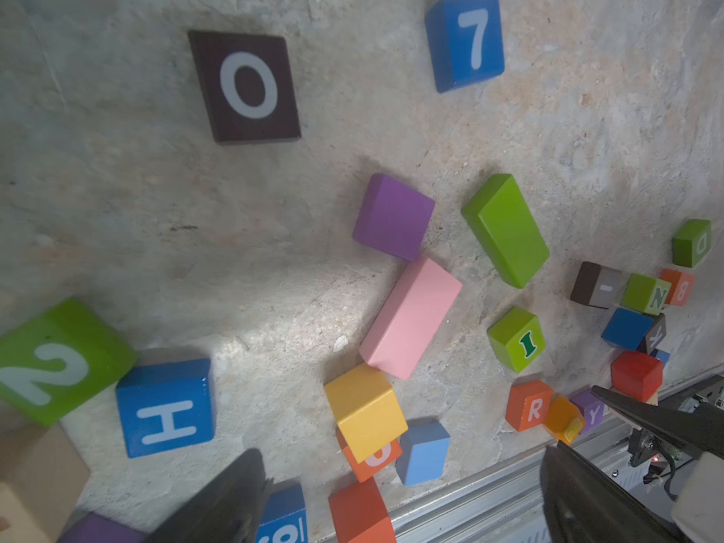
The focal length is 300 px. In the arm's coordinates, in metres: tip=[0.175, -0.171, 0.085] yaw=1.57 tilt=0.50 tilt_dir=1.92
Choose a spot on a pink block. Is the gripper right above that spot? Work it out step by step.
Pink block: at (424, 292)
Going straight down, the gripper lands at: (339, 348)
Offset right in the image ≈ 0.041 m
Offset up in the image ≈ 0.027 m
Image right, in the arm's axes = (cos(yaw), sin(yaw)) = (cos(1.57), sin(1.57)) = (0.001, 1.000)
Image up, in the arm's axes = (-sin(yaw), cos(yaw)) = (-1.000, 0.001)
Move = offset right × image right + offset up × image up = 0.041 × (0.001, 1.000) + 0.027 × (-1.000, 0.001) = (-0.027, 0.041) m
Goal = tip + move = (0.175, -0.171) + (-0.027, 0.041) = (0.148, -0.130) m
Length of the move = √((-0.027)² + 0.041²) = 0.049 m
Lined up (within 0.02 m)? 0.049 ≥ 0.02, so no
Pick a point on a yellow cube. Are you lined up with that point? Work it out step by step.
Yellow cube: at (361, 397)
Going straight down, the gripper lands at: (339, 348)
Offset right in the image ≈ 0.003 m
Offset up in the image ≈ -0.014 m
Image right, in the arm's axes = (cos(yaw), sin(yaw)) = (cos(1.57), sin(1.57)) = (0.001, 1.000)
Image up, in the arm's axes = (-sin(yaw), cos(yaw)) = (-1.000, 0.001)
Move = offset right × image right + offset up × image up = 0.003 × (0.001, 1.000) + (-0.014) × (-1.000, 0.001) = (0.014, 0.003) m
Goal = tip + move = (0.175, -0.171) + (0.014, 0.003) = (0.189, -0.168) m
Length of the move = √(0.014² + 0.003²) = 0.014 m
Lined up (within 0.02 m)? 0.014 < 0.02, so yes
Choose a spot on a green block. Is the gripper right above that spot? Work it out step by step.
Green block: at (497, 213)
Going straight down, the gripper lands at: (339, 348)
Offset right in the image ≈ 0.084 m
Offset up in the image ≈ 0.062 m
Image right, in the arm's axes = (cos(yaw), sin(yaw)) = (cos(1.57), sin(1.57)) = (0.001, 1.000)
Image up, in the arm's axes = (-sin(yaw), cos(yaw)) = (-1.000, 0.001)
Move = offset right × image right + offset up × image up = 0.084 × (0.001, 1.000) + 0.062 × (-1.000, 0.001) = (-0.062, 0.084) m
Goal = tip + move = (0.175, -0.171) + (-0.062, 0.084) = (0.113, -0.087) m
Length of the move = √((-0.062)² + 0.084²) = 0.104 m
Lined up (within 0.02 m)? 0.104 ≥ 0.02, so no
